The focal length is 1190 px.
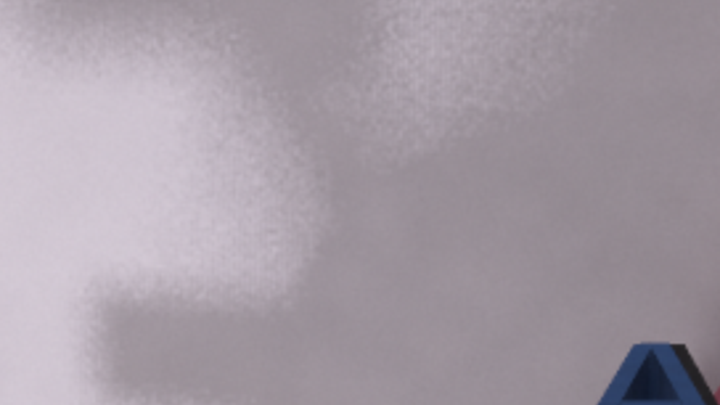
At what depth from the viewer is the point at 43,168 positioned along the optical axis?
0.172 meters

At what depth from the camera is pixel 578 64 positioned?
15.8 cm

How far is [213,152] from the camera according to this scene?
16.8 centimetres

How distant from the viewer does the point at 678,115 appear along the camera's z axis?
0.515ft

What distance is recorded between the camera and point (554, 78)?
0.520 ft

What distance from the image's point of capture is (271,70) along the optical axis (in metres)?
0.164

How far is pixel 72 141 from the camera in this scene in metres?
0.171

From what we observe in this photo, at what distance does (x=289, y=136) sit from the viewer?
6.52 inches

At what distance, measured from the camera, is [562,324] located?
0.164m
